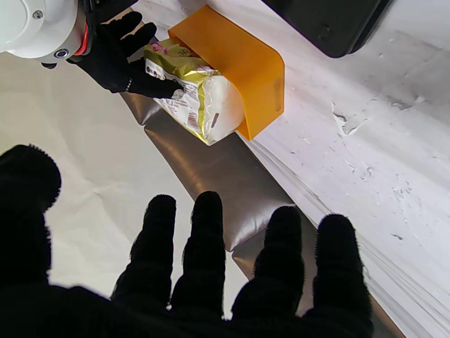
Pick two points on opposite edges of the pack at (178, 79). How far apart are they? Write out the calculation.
Physical size ~ 15.1 cm
Opposite edges: (145, 49), (235, 130)
Size in the image = sqrt((235 - 145)**2 + (130 - 49)**2) = 121 px
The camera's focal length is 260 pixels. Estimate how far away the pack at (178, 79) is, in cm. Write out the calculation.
Distance from the camera = focal length * physical size / size in the image = 260 * 15.1 / 121 = 32.4 cm
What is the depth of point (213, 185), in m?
0.63
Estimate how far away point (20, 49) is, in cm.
18.4
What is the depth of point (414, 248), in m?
0.29
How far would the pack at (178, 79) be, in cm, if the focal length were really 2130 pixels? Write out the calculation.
Distance from the camera = focal length * physical size / size in the image = 2130 * 15.1 / 121 = 265.8 cm
